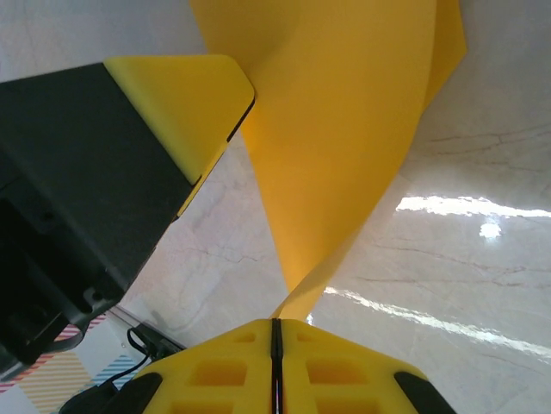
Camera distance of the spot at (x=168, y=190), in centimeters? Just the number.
8.7

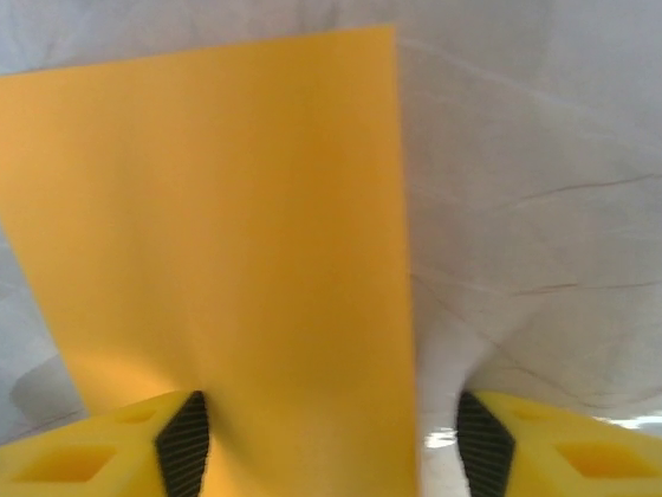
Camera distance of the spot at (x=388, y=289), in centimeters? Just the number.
8.3

